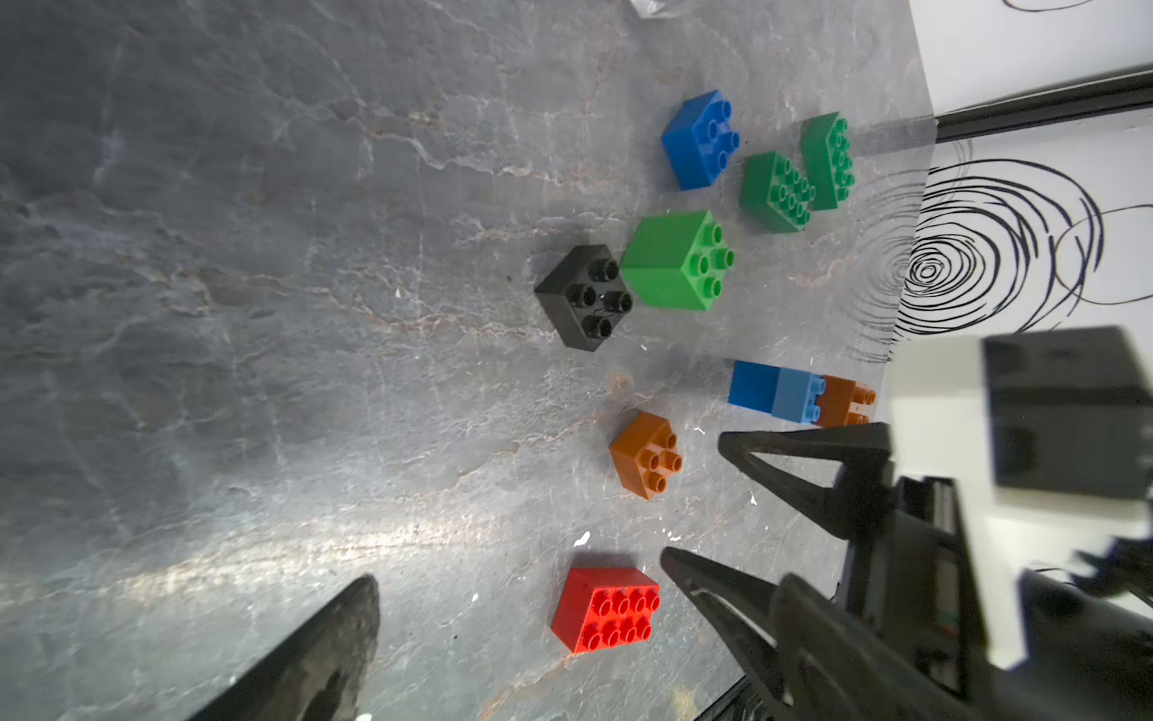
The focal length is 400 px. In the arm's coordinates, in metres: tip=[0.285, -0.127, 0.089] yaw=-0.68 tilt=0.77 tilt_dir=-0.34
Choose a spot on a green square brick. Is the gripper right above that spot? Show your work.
Green square brick: pixel (678, 259)
Where the gripper would land: (428, 469)
Offset right in the picture ≈ 0.106 m
Offset up in the picture ≈ 0.073 m
Picture right, in the arm's axes = (cos(yaw), sin(yaw)) = (cos(-0.68), sin(-0.68)) = (0.778, -0.629)
Picture up, in the arm's axes = (-sin(yaw), cos(yaw)) = (0.629, 0.778)
Move = offset right × picture right + offset up × picture up = 0.106 × (0.778, -0.629) + 0.073 × (0.629, 0.778) = (0.128, -0.010) m
Goal = tip + move = (0.285, -0.127) + (0.128, -0.010) = (0.413, -0.137) m
Distance to move = √(0.128² + (-0.010)²) = 0.128 m
Lined up (within 0.02 m)? 0.128 ≥ 0.02, so no
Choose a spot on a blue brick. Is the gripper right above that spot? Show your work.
Blue brick: pixel (702, 141)
Where the gripper would land: (428, 469)
Offset right in the picture ≈ 0.144 m
Offset up in the picture ≈ 0.127 m
Picture right, in the arm's axes = (cos(yaw), sin(yaw)) = (cos(-0.68), sin(-0.68)) = (0.778, -0.629)
Picture up, in the arm's axes = (-sin(yaw), cos(yaw)) = (0.629, 0.778)
Move = offset right × picture right + offset up × picture up = 0.144 × (0.778, -0.629) + 0.127 × (0.629, 0.778) = (0.192, 0.008) m
Goal = tip + move = (0.285, -0.127) + (0.192, 0.008) = (0.477, -0.119) m
Distance to move = √(0.192² + 0.008²) = 0.192 m
Lined up (within 0.02 m)? 0.192 ≥ 0.02, so no
